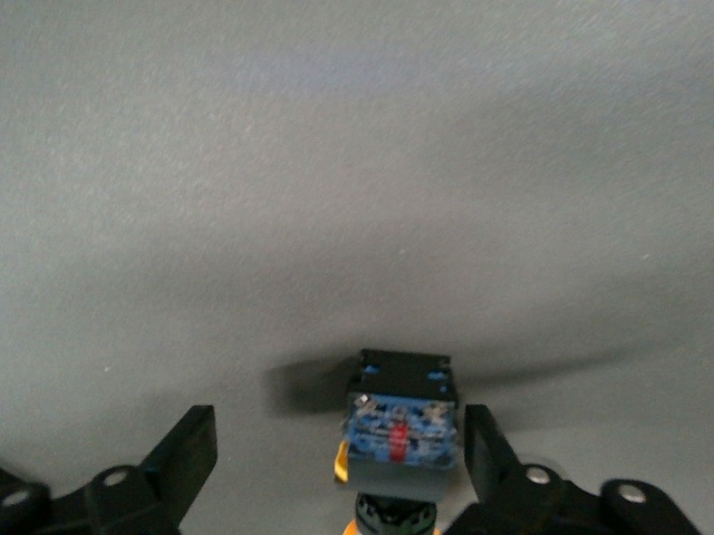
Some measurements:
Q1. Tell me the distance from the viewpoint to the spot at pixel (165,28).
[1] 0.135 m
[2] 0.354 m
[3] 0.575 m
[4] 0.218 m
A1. [1]

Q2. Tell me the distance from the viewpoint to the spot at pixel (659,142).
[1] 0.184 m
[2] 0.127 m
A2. [2]

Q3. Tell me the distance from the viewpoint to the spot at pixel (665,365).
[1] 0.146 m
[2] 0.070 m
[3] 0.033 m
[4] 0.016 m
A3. [1]

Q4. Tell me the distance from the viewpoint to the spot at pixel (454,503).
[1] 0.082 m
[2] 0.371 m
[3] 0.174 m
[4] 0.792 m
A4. [3]

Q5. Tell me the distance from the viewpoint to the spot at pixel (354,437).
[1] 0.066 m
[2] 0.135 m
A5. [2]

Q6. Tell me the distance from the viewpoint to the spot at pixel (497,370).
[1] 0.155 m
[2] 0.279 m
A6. [1]

